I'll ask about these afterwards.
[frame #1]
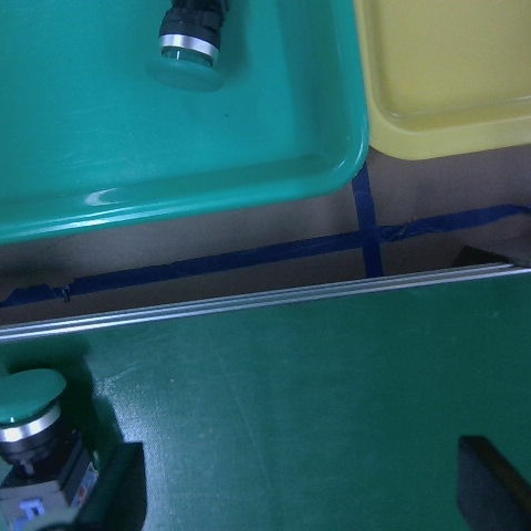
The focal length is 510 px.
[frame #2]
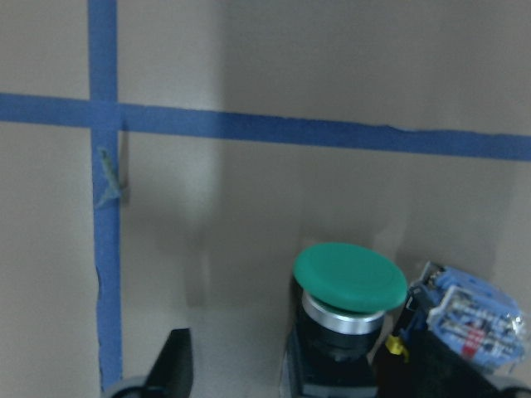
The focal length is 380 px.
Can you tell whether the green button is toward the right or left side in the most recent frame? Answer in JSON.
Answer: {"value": "right"}
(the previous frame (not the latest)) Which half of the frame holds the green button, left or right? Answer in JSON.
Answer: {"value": "left"}
